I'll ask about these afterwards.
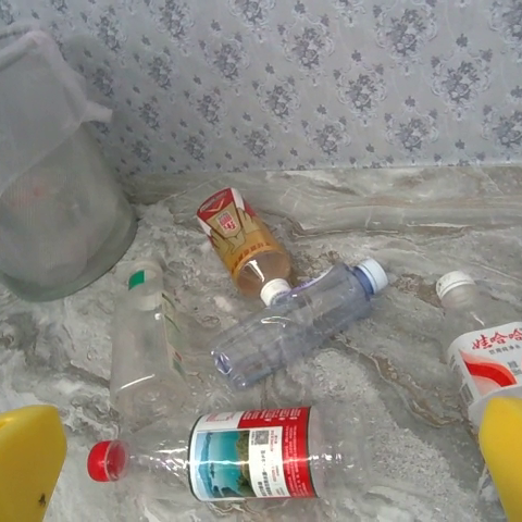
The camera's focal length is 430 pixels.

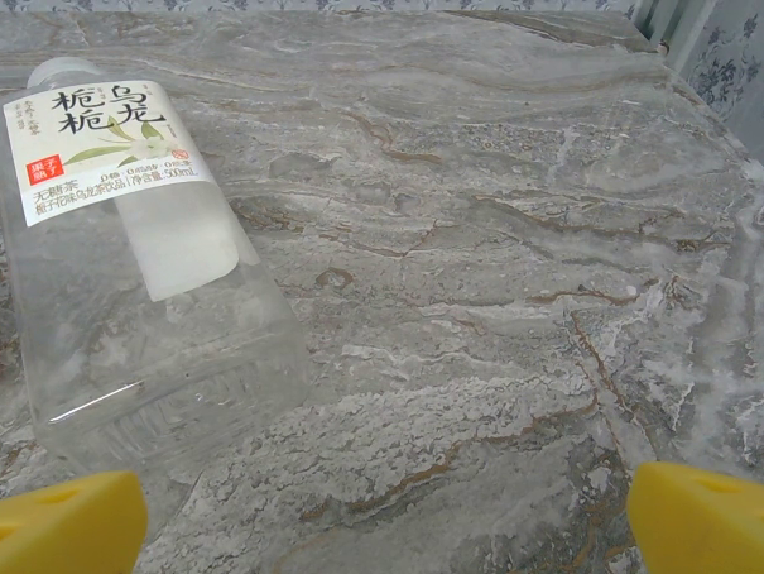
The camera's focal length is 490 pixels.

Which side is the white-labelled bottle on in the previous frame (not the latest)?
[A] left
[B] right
B
